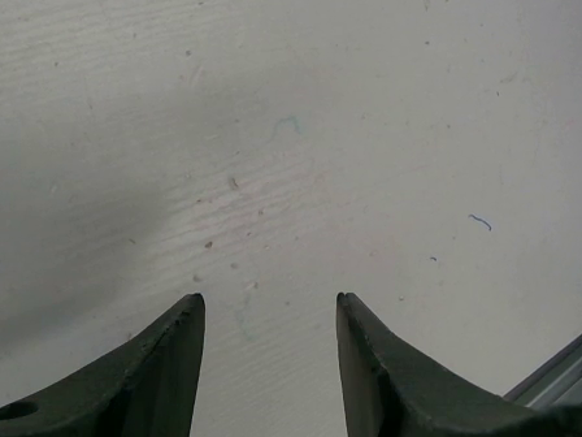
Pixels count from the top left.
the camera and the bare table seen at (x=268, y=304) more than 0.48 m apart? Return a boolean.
False
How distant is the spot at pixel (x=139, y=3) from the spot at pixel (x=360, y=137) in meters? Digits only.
0.120
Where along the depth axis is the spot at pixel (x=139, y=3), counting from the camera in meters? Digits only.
0.192
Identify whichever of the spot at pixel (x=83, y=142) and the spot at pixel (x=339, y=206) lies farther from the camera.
spot at pixel (x=339, y=206)
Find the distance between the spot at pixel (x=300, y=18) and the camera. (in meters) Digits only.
0.229
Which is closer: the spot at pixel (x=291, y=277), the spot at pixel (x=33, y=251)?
spot at pixel (x=33, y=251)
